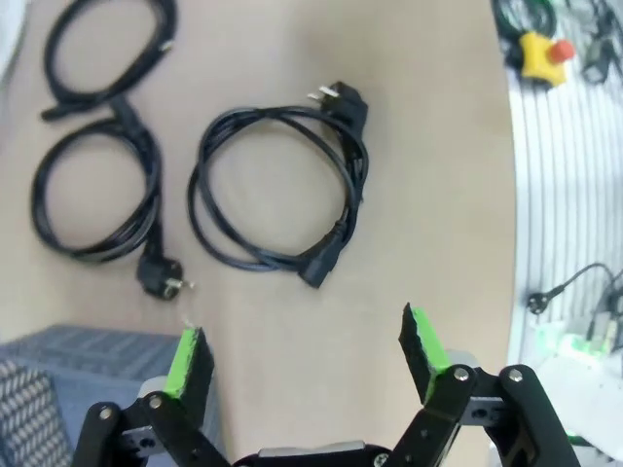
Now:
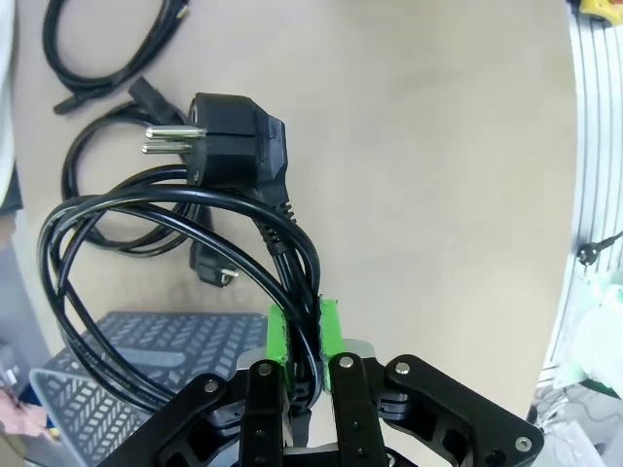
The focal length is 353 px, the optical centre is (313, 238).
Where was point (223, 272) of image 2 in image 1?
[167, 284]
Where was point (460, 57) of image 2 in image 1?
[399, 100]
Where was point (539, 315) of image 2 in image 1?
[488, 350]
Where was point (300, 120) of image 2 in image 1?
[253, 147]
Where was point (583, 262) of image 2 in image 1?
[534, 311]
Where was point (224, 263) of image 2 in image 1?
[169, 272]
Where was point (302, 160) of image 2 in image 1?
[251, 183]
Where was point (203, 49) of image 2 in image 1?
[178, 80]
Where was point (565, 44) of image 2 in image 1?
[498, 90]
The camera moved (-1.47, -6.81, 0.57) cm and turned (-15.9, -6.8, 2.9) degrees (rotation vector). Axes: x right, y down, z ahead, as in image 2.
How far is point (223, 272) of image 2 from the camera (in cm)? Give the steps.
Same point in image 1: (167, 284)
Lens distortion: too large to triangulate
Depth by eye ≈ 28.8 cm
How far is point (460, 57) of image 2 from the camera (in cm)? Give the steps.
Same point in image 1: (399, 100)
Lens distortion: too large to triangulate
Depth by eye ≈ 25.5 cm
